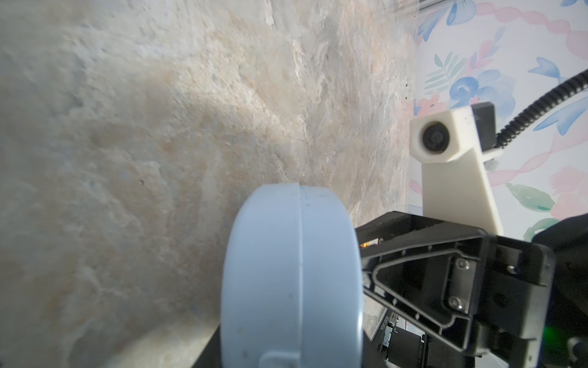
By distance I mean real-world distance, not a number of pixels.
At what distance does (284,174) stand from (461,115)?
121 millimetres

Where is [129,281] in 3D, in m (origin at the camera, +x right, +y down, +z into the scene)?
(-0.067, 0.037, 0.083)

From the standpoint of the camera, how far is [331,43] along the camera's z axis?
206 millimetres

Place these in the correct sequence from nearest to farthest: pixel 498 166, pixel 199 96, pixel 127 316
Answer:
pixel 127 316
pixel 199 96
pixel 498 166

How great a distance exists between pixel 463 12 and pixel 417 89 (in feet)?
0.648

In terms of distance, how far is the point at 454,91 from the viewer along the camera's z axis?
605 millimetres

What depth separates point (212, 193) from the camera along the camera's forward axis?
111 millimetres

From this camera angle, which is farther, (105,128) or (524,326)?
(524,326)

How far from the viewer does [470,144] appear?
137 millimetres

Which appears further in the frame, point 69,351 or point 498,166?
point 498,166

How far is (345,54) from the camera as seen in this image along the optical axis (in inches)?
9.12

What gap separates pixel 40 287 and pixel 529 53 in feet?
2.778

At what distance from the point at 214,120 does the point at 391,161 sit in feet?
1.315

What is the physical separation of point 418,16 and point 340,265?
29.83 inches

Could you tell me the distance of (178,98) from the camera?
95 millimetres

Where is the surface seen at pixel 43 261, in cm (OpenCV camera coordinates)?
(-8.0, 2.3, 6.5)

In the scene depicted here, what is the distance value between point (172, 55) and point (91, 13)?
2.7 centimetres

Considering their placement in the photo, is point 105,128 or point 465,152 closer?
point 105,128

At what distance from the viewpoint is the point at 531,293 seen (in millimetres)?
109

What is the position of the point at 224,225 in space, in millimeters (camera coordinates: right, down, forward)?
(-39, 22, 118)

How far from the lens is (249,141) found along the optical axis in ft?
0.425

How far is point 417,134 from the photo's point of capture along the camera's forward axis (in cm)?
16.2

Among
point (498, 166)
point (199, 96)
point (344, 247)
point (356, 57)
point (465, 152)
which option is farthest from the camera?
point (498, 166)
